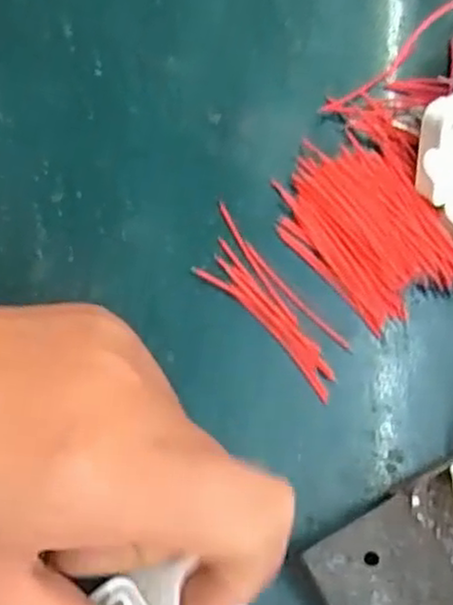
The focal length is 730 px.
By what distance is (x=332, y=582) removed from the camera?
0.714 feet

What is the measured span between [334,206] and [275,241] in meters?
0.03

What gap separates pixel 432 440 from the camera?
0.26 metres

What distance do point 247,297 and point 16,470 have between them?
12.8 cm

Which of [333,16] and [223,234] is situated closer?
[223,234]

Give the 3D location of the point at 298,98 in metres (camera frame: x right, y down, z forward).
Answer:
(0.028, -0.081, 0.294)

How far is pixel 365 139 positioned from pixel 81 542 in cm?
19.3

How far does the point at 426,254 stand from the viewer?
26.5 cm

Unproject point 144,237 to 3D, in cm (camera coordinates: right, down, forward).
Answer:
(-3.1, -2.4, 27.1)

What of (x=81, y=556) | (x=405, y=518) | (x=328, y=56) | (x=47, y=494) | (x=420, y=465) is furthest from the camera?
(x=328, y=56)

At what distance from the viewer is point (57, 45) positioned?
294 millimetres

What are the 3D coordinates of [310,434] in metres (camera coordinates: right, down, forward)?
(0.029, 0.046, 0.253)

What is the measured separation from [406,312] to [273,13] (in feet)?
0.45

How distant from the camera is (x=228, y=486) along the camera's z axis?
0.16m

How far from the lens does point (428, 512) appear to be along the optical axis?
0.24 meters

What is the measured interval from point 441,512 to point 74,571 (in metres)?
0.12

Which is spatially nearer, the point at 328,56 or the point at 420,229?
the point at 420,229

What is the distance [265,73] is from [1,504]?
0.671 ft

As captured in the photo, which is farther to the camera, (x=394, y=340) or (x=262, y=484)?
(x=394, y=340)

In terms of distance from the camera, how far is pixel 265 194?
0.920 feet

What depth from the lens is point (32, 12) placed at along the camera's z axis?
298mm

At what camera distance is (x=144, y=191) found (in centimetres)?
27.7

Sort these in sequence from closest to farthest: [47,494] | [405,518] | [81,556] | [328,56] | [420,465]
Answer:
1. [47,494]
2. [81,556]
3. [405,518]
4. [420,465]
5. [328,56]
